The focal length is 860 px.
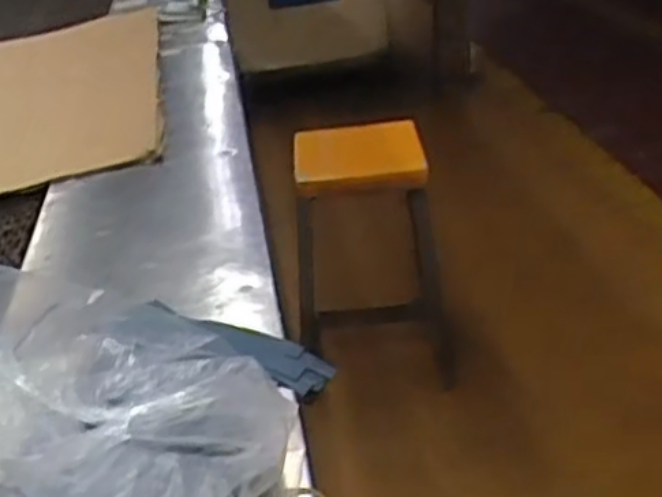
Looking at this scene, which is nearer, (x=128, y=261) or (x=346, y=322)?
(x=128, y=261)

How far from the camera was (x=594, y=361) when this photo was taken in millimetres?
2022

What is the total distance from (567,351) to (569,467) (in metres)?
0.302

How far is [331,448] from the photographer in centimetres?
170.4

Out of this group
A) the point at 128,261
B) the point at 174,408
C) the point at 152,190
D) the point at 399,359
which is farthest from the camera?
the point at 399,359

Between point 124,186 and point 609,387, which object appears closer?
point 124,186

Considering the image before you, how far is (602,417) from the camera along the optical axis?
194.6cm

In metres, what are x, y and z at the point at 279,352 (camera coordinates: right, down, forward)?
(-0.043, 0.087, 0.714)

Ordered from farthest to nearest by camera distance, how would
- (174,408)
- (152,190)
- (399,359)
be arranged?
(399,359) → (152,190) → (174,408)

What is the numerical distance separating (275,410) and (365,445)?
134.7 centimetres

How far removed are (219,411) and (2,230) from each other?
0.716 meters

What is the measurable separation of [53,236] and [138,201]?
106 millimetres

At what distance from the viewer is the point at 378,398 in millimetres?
1917

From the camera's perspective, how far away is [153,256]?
88.4 centimetres

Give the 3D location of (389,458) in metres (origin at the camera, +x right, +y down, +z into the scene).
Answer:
(0.121, 0.433, 1.771)

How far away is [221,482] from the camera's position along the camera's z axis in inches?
17.60

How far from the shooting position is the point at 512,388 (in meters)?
2.014

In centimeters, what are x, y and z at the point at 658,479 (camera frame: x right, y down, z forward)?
(67.8, 47.9, 178.8)

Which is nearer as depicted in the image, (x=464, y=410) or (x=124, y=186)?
(x=124, y=186)

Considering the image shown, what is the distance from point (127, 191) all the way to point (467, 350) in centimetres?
122.7

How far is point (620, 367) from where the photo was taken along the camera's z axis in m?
2.006

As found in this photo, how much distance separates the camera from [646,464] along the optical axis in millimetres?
1818

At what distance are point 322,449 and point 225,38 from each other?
89.5 centimetres
